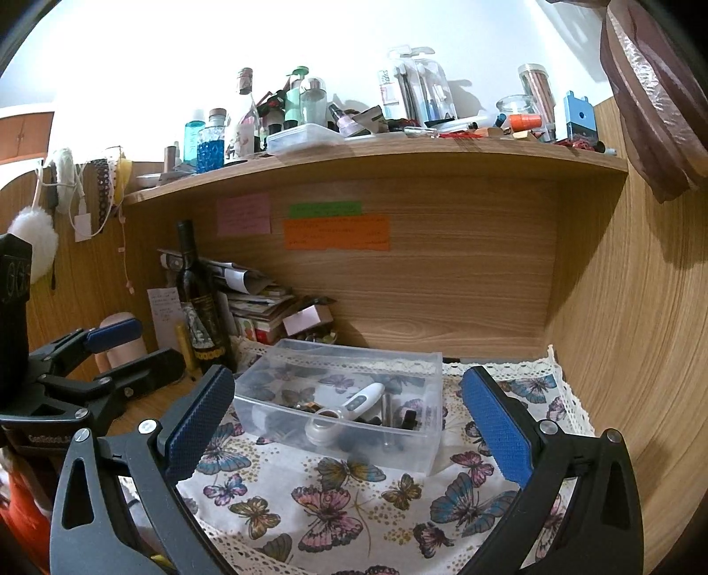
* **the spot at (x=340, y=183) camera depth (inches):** 18.3
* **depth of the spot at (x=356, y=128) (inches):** 10.3
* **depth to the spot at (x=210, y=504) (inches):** 8.0
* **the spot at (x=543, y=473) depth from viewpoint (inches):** 1.7
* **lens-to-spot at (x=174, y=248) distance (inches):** 20.3
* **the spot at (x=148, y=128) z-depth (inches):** 22.3
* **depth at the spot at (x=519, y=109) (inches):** 9.9
